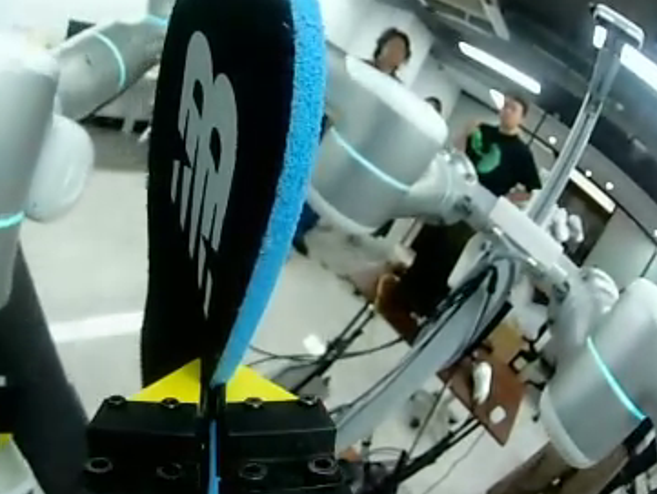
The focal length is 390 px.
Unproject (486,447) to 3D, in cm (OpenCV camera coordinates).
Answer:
(113.3, 130.3, 216.5)

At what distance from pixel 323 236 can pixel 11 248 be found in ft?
10.46

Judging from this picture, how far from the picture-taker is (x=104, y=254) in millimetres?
1791

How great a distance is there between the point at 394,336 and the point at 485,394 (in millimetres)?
1543

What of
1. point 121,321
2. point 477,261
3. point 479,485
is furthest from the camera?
point 479,485

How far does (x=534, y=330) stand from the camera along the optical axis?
10.554 ft

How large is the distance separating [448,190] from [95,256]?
1.79 m

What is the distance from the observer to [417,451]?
5.773 feet

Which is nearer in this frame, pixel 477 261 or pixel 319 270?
pixel 477 261

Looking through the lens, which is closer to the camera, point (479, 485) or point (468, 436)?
point (479, 485)

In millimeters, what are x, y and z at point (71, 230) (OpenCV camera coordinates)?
(-1398, -71, 1776)

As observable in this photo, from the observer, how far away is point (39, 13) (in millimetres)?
1763

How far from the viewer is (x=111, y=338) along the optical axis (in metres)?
1.43

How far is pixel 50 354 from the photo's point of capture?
1.575ft

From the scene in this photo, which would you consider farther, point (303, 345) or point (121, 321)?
point (303, 345)

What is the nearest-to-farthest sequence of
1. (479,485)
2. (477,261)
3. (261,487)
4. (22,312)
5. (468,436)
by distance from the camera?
(261,487)
(22,312)
(477,261)
(479,485)
(468,436)

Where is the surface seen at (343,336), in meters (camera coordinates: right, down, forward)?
(0.065, 0.338, 1.451)

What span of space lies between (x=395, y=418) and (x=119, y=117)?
318.9 cm

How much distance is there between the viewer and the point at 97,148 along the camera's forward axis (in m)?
2.59

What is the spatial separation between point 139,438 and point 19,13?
3.06 meters

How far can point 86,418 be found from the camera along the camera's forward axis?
446mm

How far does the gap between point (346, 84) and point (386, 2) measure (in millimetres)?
4756

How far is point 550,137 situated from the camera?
5213mm
